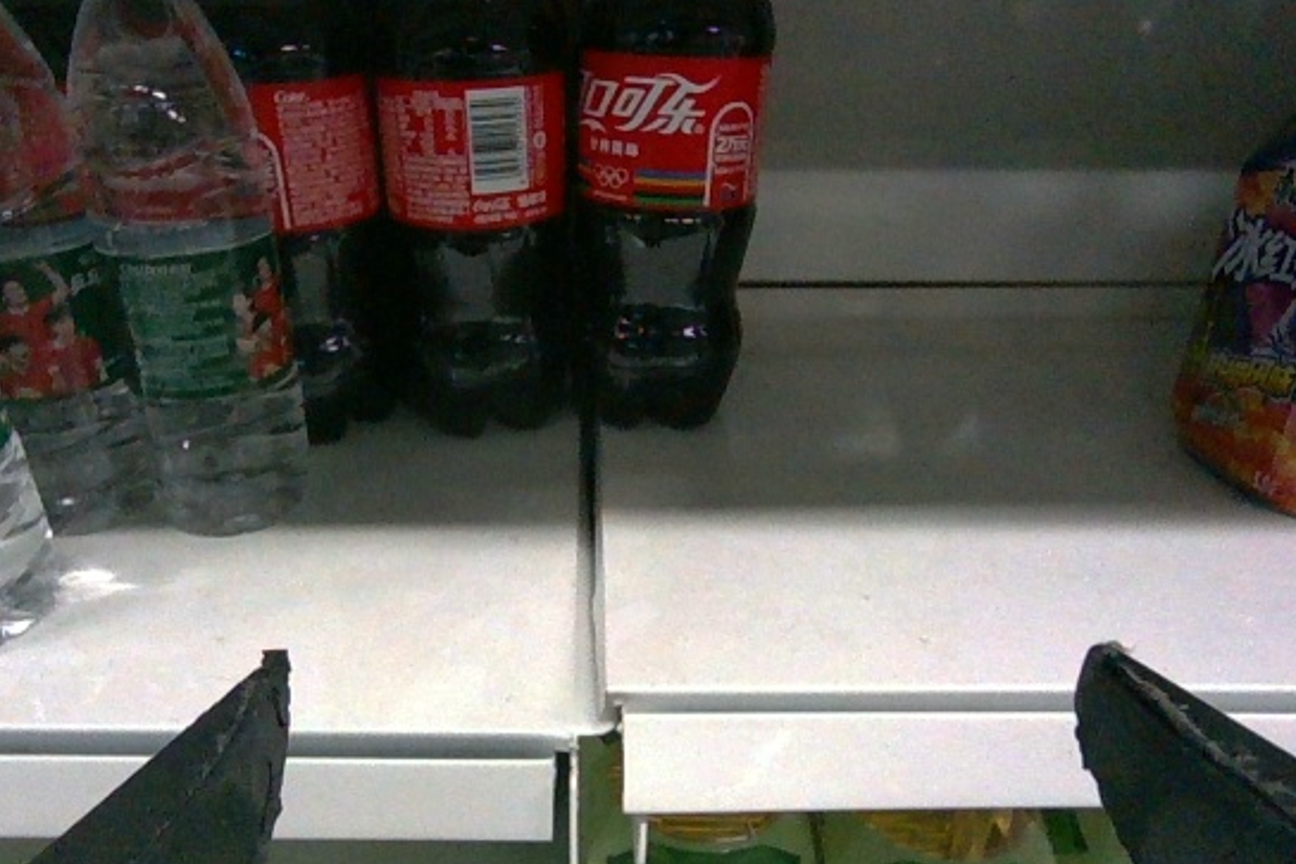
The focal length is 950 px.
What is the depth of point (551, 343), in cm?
44.4
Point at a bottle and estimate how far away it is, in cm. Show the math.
Pixel: (680, 15)
Edges: (579, 148), (755, 161)
Size in pixels = √((755 − 579)² + (161 − 148)²) = 176 px
Physical size ≈ 7.3 cm
Distance from the camera = focal length × physical size / size in pixels = 950 × 7.3 / 176 = 39.4 cm
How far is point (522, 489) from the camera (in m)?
0.42
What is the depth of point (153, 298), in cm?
32.8
